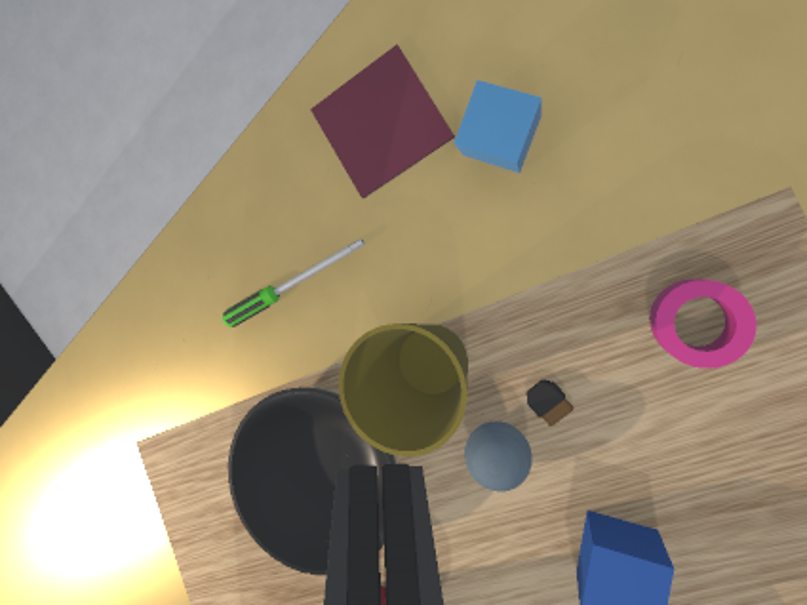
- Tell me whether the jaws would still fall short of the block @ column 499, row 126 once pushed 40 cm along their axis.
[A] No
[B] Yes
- A
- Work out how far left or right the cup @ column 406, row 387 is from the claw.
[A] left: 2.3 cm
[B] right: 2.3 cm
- B
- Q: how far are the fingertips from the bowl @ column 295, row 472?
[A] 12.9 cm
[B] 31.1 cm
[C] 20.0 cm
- B
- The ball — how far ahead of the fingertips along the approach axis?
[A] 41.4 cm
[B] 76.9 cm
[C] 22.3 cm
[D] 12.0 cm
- D
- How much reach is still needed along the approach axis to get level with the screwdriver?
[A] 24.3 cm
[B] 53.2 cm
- A
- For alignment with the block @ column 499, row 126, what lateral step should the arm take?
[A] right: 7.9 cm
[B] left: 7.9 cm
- A
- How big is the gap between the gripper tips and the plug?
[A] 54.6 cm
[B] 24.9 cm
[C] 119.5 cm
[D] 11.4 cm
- B
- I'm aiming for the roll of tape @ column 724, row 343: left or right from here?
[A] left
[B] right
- B
